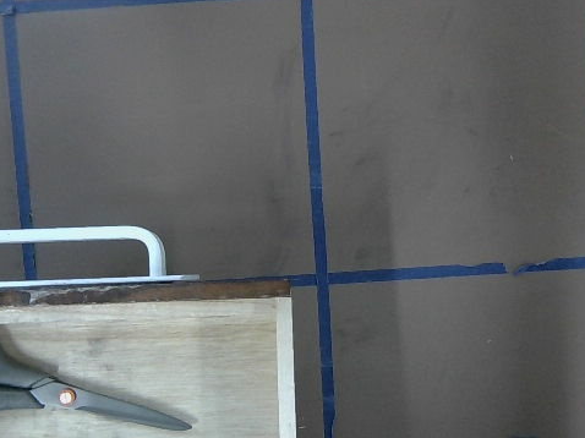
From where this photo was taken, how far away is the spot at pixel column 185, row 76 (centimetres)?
That's 47.0 cm.
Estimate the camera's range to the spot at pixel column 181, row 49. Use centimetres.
Estimated at 46.9 cm.
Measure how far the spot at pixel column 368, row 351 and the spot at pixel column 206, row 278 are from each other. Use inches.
Straight line: 6.0 in.
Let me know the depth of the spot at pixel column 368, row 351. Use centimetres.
Roughly 48.0 cm from the viewpoint.
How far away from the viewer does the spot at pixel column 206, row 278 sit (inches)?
I'd estimate 18.7 in.
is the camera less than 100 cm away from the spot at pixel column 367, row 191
yes
